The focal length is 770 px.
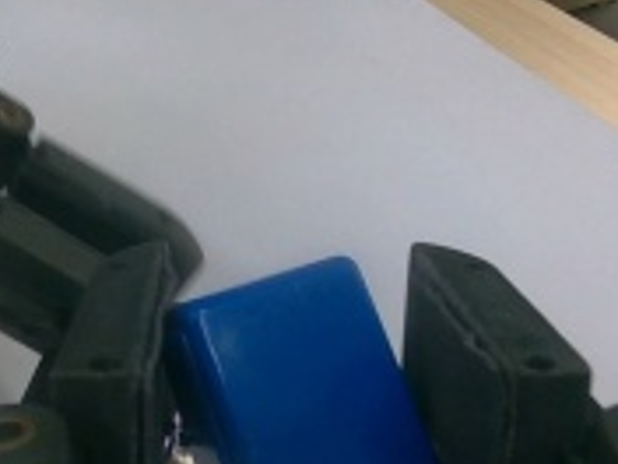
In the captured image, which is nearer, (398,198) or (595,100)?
(398,198)

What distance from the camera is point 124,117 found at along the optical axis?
0.294 metres

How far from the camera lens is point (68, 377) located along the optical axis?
0.221ft

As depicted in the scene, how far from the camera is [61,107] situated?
0.970 ft

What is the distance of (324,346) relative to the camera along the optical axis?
86mm

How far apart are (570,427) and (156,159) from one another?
0.221 m

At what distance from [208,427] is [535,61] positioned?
1.167 ft

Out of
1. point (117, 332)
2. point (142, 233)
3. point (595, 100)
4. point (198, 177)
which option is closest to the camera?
point (117, 332)

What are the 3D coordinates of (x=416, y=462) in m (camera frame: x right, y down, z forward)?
(0.011, 0.025, 0.084)

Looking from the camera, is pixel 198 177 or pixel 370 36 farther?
pixel 370 36

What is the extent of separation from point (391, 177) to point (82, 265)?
6.55 inches

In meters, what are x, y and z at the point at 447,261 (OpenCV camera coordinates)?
(0.016, 0.004, 0.093)

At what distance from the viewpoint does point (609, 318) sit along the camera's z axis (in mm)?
237

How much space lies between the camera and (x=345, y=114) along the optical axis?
31.0 cm

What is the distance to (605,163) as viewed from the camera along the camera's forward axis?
0.981 feet

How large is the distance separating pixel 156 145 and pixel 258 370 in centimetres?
21.2

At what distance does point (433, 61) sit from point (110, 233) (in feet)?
0.768

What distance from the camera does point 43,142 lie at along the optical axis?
148mm

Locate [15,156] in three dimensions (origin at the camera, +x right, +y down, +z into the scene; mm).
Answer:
(-60, -16, 152)

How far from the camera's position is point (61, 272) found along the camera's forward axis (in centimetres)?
12.7

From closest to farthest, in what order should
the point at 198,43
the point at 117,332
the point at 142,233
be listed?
the point at 117,332
the point at 142,233
the point at 198,43

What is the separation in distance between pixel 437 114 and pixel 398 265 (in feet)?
0.307
